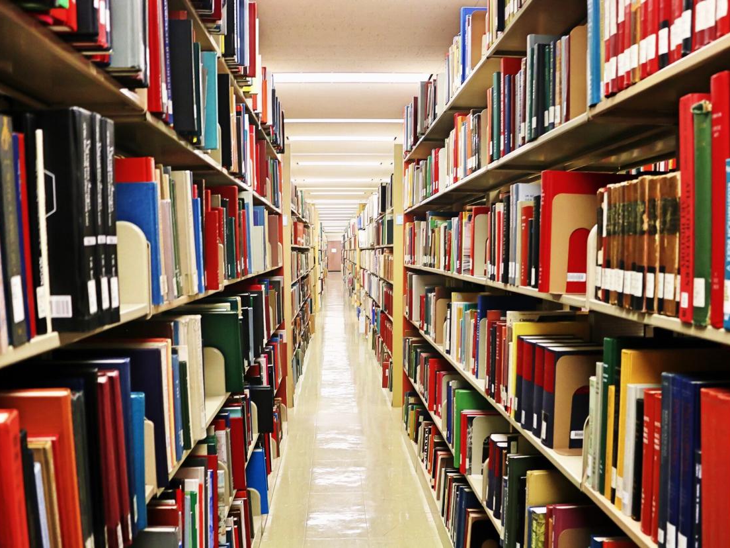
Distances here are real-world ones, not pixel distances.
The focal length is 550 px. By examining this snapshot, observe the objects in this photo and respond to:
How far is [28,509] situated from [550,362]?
1.26 metres

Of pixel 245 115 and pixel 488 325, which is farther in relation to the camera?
pixel 245 115

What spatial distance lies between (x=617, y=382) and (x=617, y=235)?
0.32 meters

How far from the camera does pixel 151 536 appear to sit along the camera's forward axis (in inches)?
48.7

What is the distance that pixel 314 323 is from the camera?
965 centimetres

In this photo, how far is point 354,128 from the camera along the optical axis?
5964 mm

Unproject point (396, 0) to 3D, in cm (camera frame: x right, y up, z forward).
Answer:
(18, 154, 312)

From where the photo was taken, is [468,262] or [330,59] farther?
[330,59]

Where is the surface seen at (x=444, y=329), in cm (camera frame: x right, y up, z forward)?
(44, -31, 307)

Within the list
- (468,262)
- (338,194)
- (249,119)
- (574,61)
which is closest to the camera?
(574,61)

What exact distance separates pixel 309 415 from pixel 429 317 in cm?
183

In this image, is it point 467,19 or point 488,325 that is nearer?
point 488,325

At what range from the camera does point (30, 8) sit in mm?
777

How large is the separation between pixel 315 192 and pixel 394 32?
29.2 ft

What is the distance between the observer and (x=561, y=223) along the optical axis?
1551 mm

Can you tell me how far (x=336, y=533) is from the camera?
2.89 metres

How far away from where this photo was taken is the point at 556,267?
1.55m

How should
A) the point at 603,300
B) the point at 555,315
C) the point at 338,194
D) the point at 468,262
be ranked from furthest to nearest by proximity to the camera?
the point at 338,194 → the point at 468,262 → the point at 555,315 → the point at 603,300

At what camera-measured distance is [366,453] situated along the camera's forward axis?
13.1 feet

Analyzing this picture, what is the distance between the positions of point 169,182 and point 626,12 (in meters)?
1.14

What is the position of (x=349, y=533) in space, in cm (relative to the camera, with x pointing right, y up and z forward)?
(-8, -136, 289)

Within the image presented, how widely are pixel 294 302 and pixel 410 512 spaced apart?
9.13 ft

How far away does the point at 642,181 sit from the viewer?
106cm
